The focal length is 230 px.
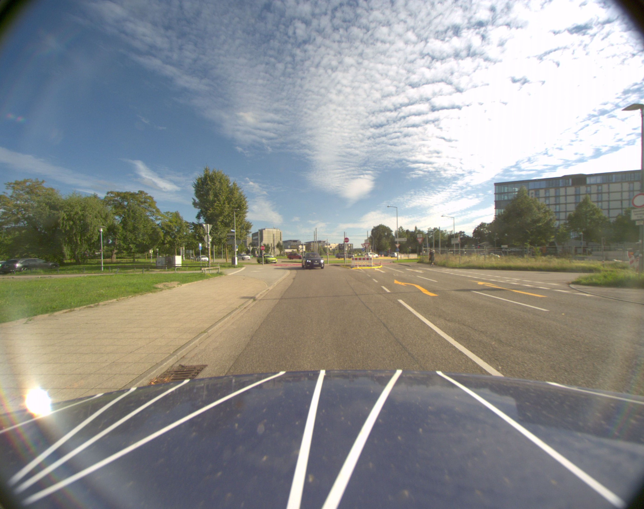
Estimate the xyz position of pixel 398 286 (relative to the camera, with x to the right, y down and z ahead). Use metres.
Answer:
(3.47, 1.38, 10.45)

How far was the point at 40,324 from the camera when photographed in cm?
516

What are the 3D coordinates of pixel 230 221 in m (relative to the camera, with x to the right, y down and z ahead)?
(-11.73, -4.51, 28.65)

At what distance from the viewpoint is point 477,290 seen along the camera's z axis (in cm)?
928

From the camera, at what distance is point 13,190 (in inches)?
1299

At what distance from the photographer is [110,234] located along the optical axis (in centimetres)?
3614

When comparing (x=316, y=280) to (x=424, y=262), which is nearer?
(x=316, y=280)

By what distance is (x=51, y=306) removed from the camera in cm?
619

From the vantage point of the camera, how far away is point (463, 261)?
962 inches

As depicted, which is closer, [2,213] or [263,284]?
[263,284]

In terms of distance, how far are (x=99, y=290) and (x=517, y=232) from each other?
193ft

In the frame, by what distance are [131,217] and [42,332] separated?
39.6 metres

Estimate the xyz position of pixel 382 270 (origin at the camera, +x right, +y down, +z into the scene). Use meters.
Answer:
(5.59, 1.22, 21.37)

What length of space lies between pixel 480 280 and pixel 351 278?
7.34 metres

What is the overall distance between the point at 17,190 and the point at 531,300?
59.0 meters

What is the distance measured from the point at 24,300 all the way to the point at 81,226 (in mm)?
33954

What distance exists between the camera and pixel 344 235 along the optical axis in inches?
1279

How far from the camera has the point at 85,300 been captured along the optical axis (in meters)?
7.04

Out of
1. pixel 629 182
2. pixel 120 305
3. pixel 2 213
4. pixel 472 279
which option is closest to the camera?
pixel 120 305

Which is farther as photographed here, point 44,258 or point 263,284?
point 44,258

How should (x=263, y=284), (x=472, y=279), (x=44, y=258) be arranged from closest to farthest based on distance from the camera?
(x=263, y=284), (x=472, y=279), (x=44, y=258)

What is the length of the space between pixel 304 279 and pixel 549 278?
613 inches

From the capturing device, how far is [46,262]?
2665 cm
